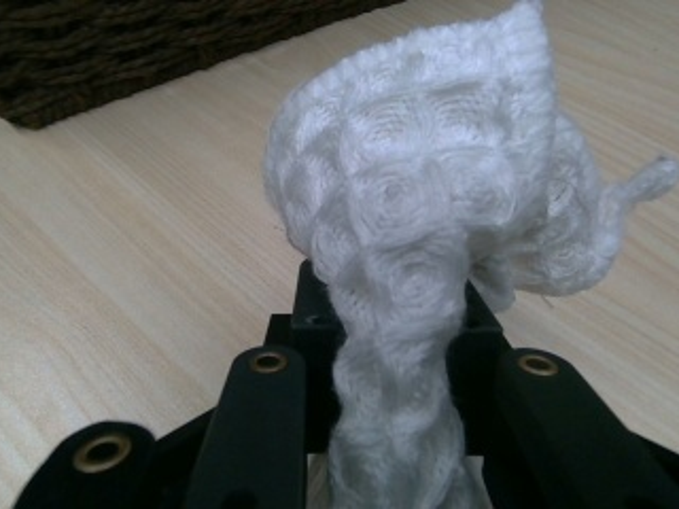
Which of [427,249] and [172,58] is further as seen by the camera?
[172,58]

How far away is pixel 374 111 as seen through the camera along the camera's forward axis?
0.240 ft

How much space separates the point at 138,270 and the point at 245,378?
0.359 feet

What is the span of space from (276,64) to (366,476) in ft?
0.649

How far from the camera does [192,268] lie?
0.163m

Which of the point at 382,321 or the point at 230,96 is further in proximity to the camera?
the point at 230,96

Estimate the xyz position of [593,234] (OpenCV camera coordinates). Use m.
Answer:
(0.045, -0.004, 0.083)

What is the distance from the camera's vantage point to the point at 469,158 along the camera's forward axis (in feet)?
0.226

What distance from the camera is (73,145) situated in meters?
0.186

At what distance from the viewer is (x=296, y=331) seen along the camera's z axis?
7.8 centimetres

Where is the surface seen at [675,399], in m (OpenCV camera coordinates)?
(0.111, 0.048, 0.154)

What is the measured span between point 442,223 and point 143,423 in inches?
4.49

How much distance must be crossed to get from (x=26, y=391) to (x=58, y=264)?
0.145 feet

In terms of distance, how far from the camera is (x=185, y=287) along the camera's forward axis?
15.9 cm

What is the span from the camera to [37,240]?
163 millimetres

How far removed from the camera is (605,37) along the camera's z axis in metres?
0.255

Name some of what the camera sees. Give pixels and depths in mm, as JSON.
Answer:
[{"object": "basket", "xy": [126, 54], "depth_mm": 186}, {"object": "white knitted cloth", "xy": [433, 191], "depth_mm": 69}]

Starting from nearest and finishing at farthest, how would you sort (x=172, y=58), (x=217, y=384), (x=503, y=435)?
(x=503, y=435) → (x=217, y=384) → (x=172, y=58)
